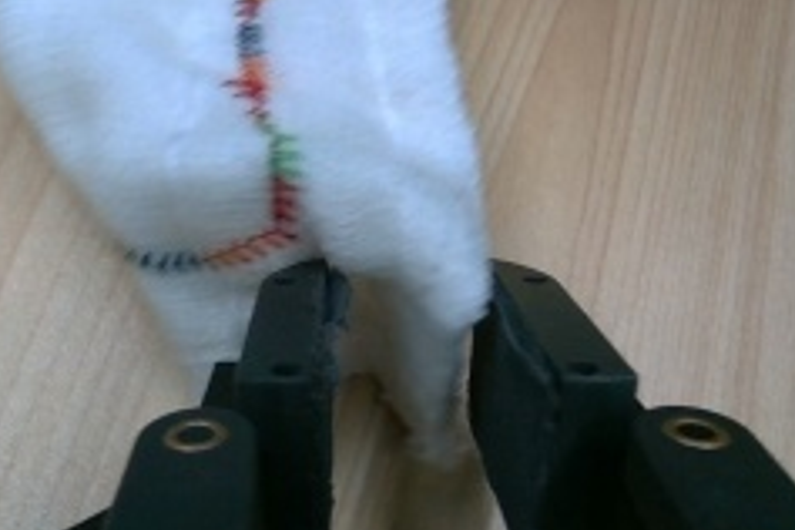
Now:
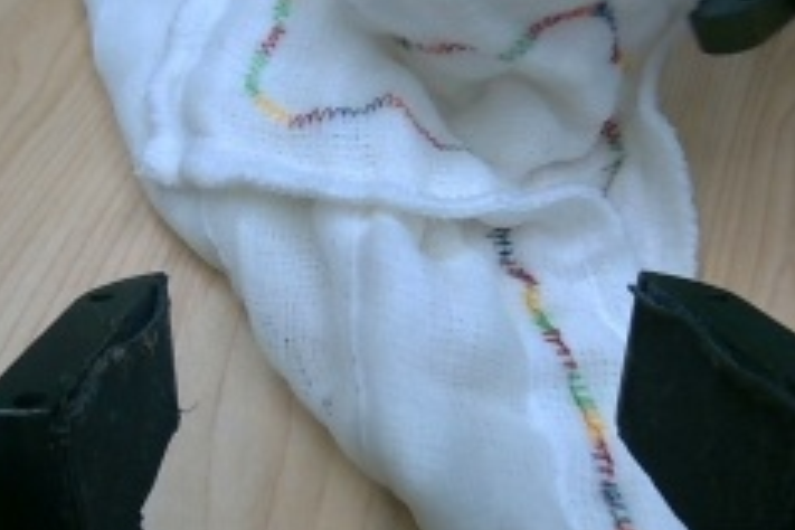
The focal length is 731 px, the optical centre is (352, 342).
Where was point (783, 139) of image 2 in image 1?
out of view
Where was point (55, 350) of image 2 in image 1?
on the gripper
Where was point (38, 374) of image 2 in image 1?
on the gripper
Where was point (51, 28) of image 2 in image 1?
out of view
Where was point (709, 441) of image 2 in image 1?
on the gripper
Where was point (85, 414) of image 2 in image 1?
on the gripper
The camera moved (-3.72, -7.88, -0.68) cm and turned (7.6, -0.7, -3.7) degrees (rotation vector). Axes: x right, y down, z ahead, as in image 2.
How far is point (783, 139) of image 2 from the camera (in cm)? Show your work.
In image 1: out of view, so can't triangulate
Estimated depth ≈ 21.7 cm
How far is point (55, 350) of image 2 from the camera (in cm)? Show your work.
In image 1: it moves with the camera, so can't triangulate
Estimated depth ≈ 8.2 cm
